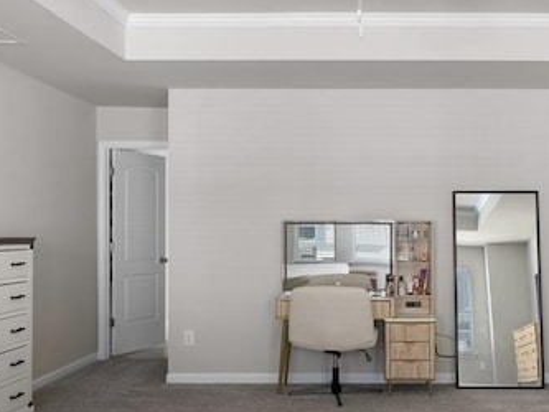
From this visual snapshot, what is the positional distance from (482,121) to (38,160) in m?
3.67

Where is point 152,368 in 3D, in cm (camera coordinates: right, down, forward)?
(-111, 151, 561)

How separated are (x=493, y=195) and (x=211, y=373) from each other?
2812mm

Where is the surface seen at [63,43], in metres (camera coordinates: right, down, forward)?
(-1.33, -1.02, 4.05)

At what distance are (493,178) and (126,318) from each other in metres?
3.86

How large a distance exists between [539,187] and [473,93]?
3.18 ft

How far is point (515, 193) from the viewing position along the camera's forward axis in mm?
4895

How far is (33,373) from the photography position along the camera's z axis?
195 inches

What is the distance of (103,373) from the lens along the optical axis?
18.0 ft

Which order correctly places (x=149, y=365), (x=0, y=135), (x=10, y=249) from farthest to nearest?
1. (x=149, y=365)
2. (x=0, y=135)
3. (x=10, y=249)

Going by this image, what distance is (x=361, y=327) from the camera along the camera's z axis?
14.1 feet

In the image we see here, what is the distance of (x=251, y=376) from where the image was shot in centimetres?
504

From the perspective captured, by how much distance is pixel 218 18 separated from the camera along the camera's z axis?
4308 mm

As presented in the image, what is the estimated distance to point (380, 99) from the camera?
5.08 meters

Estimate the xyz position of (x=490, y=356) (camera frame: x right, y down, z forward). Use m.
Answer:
(1.76, 1.23, 4.69)

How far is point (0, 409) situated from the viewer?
3710mm

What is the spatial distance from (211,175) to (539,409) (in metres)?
3.15

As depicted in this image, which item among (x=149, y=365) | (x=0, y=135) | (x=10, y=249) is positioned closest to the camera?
(x=10, y=249)

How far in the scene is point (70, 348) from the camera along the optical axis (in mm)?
5533

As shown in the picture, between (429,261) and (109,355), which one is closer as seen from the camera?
(429,261)

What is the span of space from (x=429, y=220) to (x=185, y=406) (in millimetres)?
2440

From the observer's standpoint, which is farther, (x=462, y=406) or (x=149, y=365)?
(x=149, y=365)
